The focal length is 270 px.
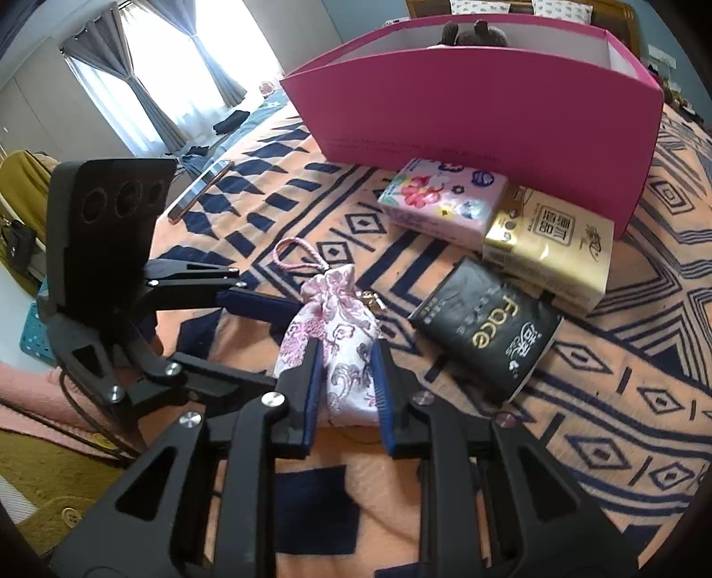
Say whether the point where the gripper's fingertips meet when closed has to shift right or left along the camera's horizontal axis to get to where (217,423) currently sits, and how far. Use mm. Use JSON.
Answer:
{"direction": "left", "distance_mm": 40}

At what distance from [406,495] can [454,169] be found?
18.6 cm

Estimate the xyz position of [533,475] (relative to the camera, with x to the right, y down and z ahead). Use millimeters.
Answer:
(49, 51, 44)

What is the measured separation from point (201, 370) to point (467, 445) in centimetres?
10.0

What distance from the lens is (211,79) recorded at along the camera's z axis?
1725 mm

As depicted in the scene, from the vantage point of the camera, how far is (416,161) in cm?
17.6

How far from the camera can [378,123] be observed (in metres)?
0.18

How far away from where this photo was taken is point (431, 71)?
116mm

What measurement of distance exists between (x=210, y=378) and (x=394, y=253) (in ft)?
0.43

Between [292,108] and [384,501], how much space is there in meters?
0.63

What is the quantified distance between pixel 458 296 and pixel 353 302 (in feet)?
0.17

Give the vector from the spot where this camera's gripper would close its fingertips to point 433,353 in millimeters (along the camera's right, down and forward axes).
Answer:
(44, 2, 1)

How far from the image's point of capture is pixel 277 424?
7.1 centimetres

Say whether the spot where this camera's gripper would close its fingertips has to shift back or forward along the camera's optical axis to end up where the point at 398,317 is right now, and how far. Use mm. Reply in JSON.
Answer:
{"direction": "forward", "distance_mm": 20}

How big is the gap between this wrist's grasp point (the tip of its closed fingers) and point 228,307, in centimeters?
8.6

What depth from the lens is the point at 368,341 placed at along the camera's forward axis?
12.1 cm

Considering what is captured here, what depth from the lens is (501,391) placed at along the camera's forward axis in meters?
0.09

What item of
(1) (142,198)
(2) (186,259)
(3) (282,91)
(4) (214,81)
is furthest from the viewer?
(4) (214,81)

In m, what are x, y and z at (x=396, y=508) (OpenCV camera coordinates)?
(0.023, 0.104, 0.090)

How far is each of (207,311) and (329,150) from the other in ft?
0.64

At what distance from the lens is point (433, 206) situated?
149mm

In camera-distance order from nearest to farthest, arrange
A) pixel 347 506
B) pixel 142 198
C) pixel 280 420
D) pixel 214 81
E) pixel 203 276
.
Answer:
pixel 280 420 < pixel 347 506 < pixel 142 198 < pixel 203 276 < pixel 214 81

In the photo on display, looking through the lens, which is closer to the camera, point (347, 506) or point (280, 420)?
point (280, 420)

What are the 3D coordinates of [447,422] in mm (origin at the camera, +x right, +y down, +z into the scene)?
(28, 40, 65)

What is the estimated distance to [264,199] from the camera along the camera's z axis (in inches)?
11.06

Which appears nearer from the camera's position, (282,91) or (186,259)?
(186,259)

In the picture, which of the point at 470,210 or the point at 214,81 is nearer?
the point at 470,210
